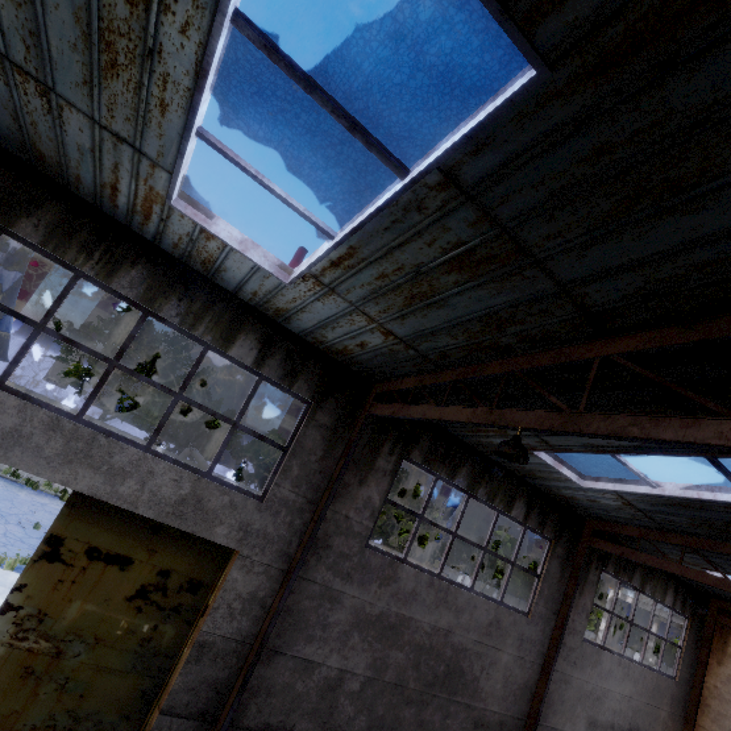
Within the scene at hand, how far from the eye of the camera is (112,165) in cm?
549

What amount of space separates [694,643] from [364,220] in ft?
62.1

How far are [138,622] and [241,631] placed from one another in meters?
1.72

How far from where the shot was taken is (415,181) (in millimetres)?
3927

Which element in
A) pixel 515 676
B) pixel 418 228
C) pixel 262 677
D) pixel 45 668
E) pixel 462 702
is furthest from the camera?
pixel 515 676

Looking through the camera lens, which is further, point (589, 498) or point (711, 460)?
point (589, 498)

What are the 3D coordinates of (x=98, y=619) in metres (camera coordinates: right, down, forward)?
(-4.27, 4.06, 6.43)

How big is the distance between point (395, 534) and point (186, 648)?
27.4 metres

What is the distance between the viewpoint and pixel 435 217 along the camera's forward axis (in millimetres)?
4279

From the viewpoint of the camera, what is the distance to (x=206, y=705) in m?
6.93

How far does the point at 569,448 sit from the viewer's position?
814 cm

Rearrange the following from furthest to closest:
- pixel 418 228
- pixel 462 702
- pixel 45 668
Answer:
pixel 462 702 > pixel 45 668 > pixel 418 228

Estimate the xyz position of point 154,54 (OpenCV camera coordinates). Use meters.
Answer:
(-1.88, -2.76, 3.79)

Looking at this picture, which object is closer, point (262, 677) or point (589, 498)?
point (262, 677)

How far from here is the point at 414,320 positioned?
20.1 ft

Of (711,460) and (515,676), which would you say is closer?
(711,460)

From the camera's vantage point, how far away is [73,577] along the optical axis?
20.7ft

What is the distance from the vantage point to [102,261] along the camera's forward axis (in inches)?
260

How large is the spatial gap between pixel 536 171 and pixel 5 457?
296 inches

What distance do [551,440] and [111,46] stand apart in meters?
8.46

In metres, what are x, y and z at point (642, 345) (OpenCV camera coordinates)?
(2.90, -0.20, 4.55)

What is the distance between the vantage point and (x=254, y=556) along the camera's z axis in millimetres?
7492

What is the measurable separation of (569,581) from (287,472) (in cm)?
892
